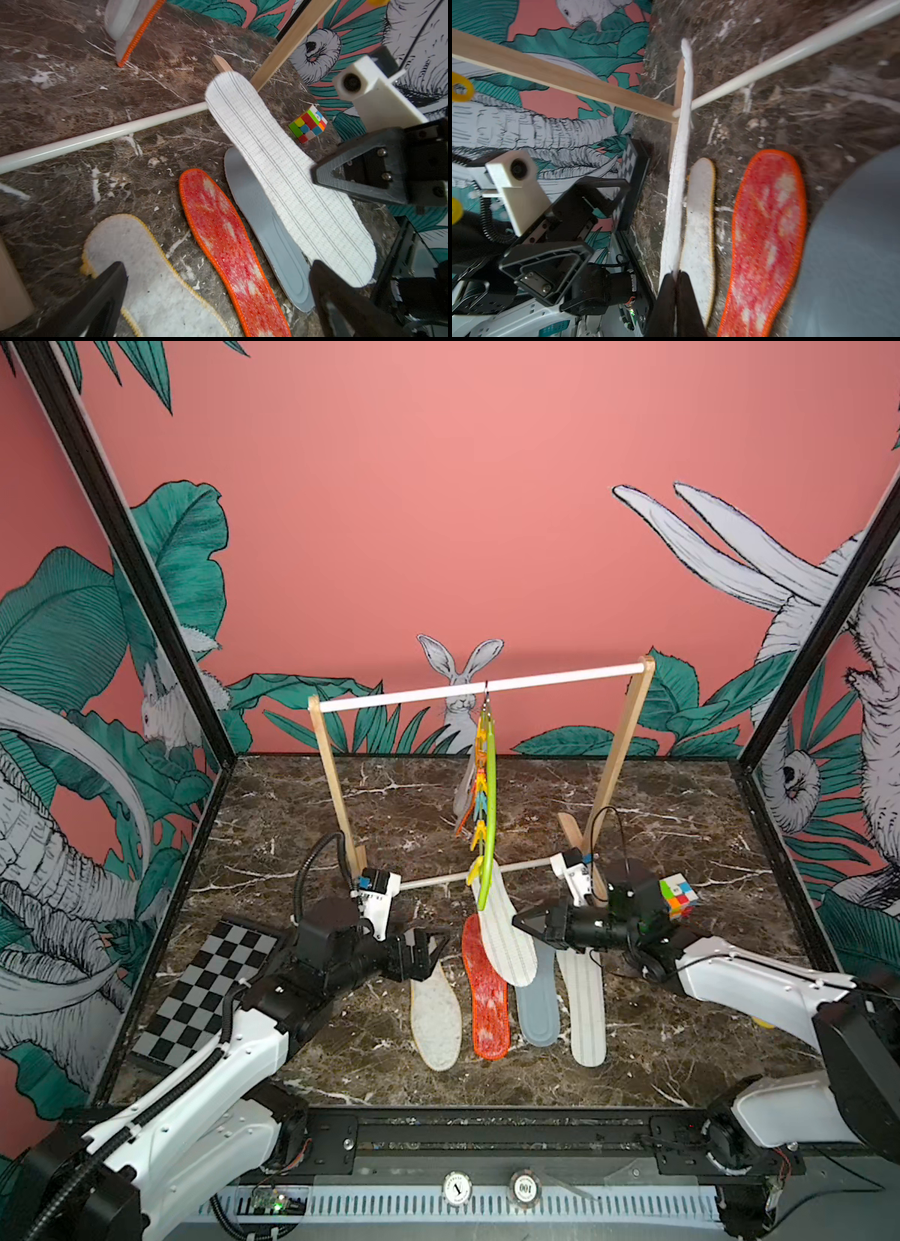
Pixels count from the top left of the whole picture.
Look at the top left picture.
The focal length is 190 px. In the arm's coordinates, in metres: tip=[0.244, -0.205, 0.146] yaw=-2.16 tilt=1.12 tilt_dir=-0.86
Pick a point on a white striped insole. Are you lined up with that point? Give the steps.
White striped insole: at (286, 163)
Where the gripper would land if lowered vertically: (154, 282)
Error right in the picture ≈ 0.069 m
Error up in the picture ≈ 0.081 m
Picture right, in the arm's axes = (cos(yaw), sin(yaw)) = (cos(-2.16), sin(-2.16)) = (-0.556, -0.831)
Picture up, in the arm's axes = (-sin(yaw), cos(yaw)) = (0.831, -0.556)
Move = error right · picture right + error up · picture up = 0.069 · (-0.556, -0.831) + 0.081 · (0.831, -0.556) = (0.029, -0.102) m
Goal = tip + move = (0.244, -0.205) + (0.029, -0.102) = (0.273, -0.307) m
Length of the move = √(0.029² + (-0.102)²) = 0.106 m
Lined up (within 0.02 m)? 0.106 ≥ 0.02, so no
